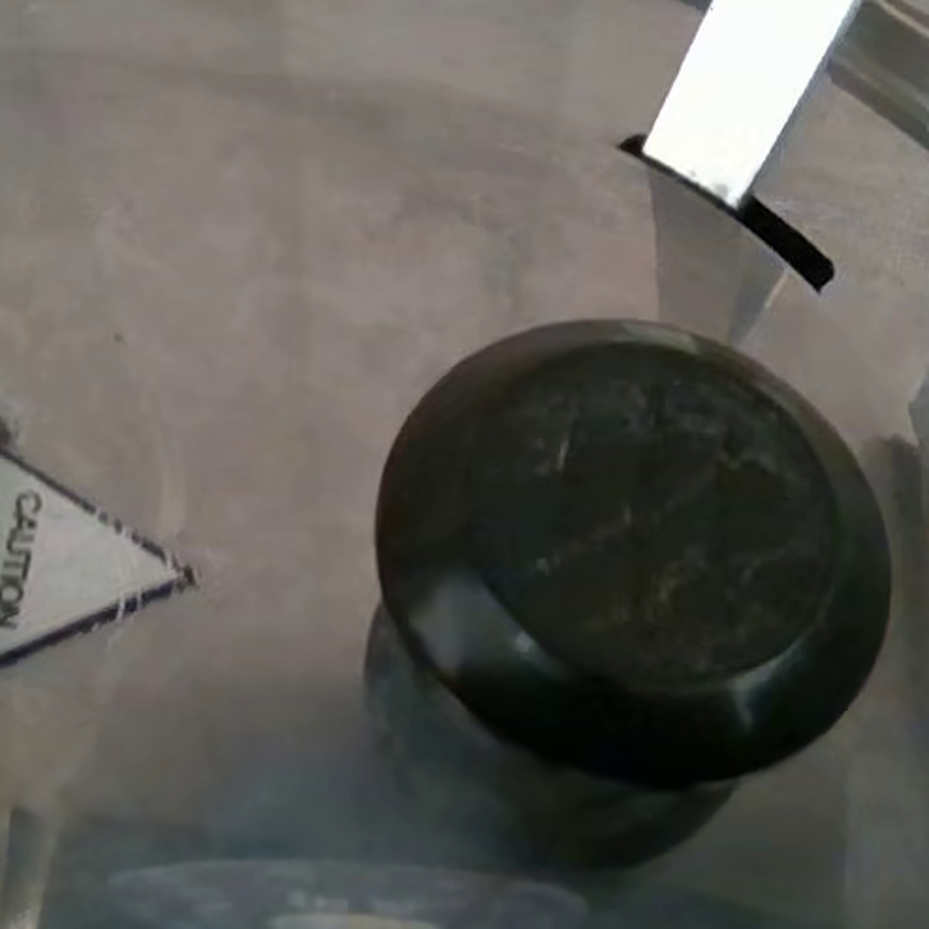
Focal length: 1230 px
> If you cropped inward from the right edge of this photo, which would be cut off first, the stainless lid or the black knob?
the black knob
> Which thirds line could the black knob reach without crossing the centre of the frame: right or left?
right
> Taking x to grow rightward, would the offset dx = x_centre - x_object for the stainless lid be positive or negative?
positive
